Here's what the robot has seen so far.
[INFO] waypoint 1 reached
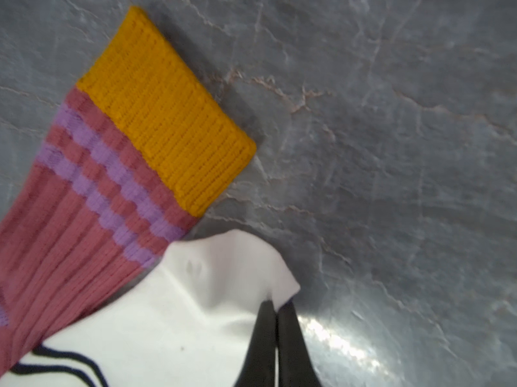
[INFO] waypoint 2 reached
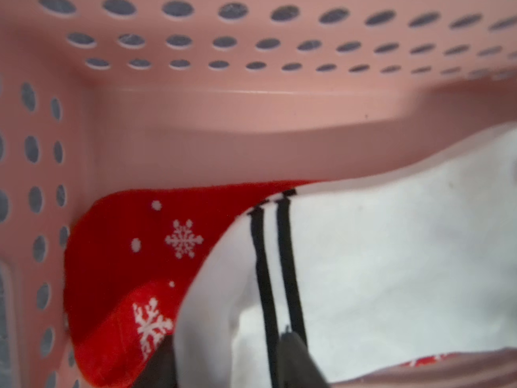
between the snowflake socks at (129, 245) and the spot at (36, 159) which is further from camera snowflake socks at (129, 245)
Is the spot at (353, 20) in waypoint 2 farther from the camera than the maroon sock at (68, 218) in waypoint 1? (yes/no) no
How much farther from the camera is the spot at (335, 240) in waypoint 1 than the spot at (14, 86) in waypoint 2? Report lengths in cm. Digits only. 2.5
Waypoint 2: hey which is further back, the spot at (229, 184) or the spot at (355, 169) spot at (355, 169)
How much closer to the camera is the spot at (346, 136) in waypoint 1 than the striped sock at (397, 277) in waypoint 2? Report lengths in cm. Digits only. 5.0
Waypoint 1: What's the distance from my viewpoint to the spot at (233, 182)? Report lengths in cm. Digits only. 9.6
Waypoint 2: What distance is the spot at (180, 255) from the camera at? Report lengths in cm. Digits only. 11.2
